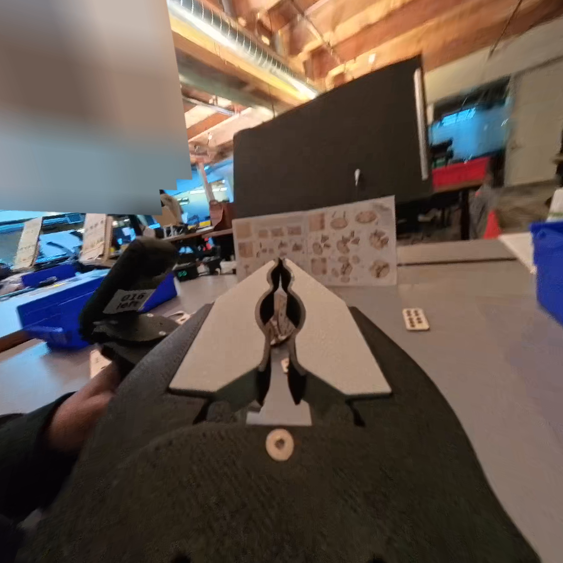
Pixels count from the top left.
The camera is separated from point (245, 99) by 3869 millimeters.
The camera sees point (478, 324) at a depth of 289 millimeters.
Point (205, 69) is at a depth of 3025 millimeters.
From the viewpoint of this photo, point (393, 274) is 449 millimeters away.
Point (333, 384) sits 66 millimeters from the camera.
